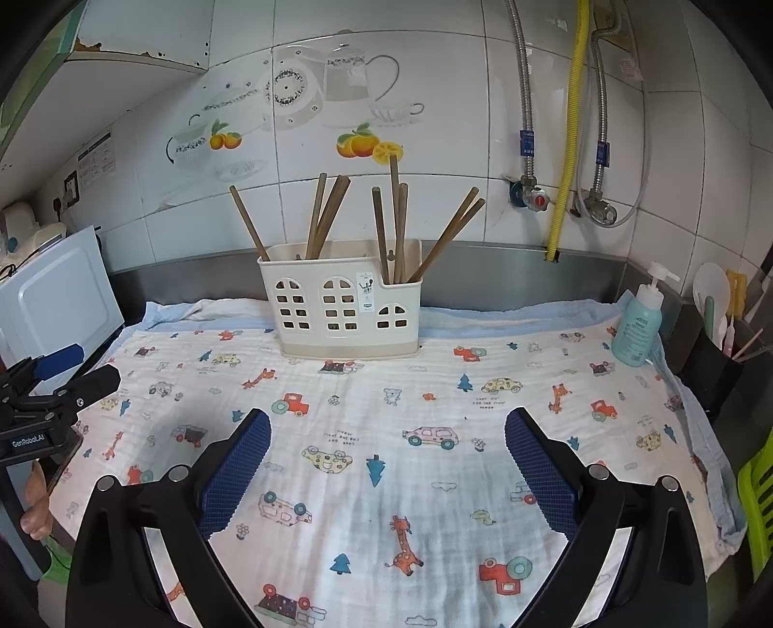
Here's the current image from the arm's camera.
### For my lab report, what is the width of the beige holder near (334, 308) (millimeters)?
Looks like 185 millimeters.

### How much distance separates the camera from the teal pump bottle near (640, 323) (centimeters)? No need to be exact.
32 centimeters.

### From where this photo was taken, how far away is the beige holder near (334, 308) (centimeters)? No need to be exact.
Roughly 35 centimeters.

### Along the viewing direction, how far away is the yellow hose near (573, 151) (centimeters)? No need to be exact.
Roughly 32 centimeters from the viewpoint.

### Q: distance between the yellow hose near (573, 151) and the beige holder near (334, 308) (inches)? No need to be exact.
Looks like 17 inches.

